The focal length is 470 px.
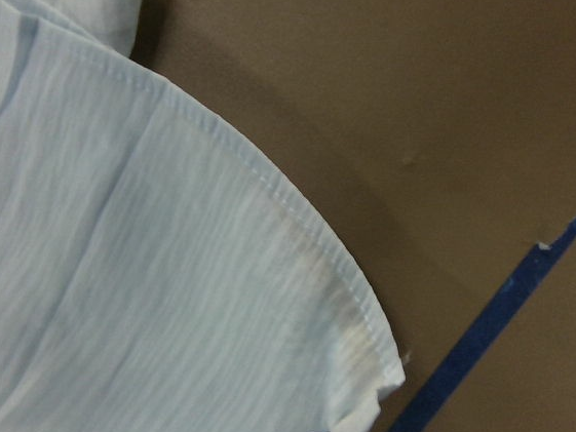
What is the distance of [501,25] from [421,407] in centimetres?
14.3

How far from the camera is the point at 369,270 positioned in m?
0.178

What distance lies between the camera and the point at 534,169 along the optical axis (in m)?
0.170

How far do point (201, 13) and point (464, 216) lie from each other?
12.4cm

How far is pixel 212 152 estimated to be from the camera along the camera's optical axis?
0.572 feet

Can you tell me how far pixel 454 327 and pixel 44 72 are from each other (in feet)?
0.590

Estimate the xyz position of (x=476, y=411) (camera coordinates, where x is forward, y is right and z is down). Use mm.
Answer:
(177, 70, 73)

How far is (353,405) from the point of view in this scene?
16.0 centimetres

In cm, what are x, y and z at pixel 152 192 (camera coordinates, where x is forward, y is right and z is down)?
(17.9, -5.1, -0.9)

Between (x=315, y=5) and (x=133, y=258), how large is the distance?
117 millimetres

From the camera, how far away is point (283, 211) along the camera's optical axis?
0.555 feet

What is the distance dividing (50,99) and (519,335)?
19.4cm

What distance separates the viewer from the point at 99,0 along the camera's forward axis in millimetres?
169

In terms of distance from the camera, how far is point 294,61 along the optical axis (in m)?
0.177

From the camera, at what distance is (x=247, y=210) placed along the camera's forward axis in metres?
0.173

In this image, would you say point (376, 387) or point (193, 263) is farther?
point (193, 263)

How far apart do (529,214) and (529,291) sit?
2.8 cm

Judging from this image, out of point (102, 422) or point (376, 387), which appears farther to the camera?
point (102, 422)

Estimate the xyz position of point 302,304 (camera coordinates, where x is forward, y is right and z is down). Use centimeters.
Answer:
(16.8, 0.5, 3.1)

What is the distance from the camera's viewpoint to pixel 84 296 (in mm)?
184
